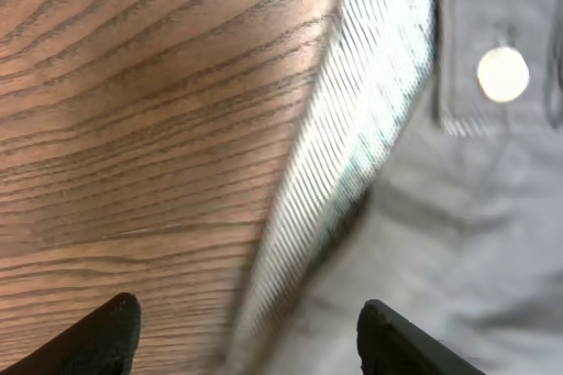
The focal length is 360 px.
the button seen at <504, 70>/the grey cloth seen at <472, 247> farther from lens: grey cloth
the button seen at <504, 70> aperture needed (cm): 1.8
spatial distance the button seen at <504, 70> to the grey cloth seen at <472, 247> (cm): 7.5
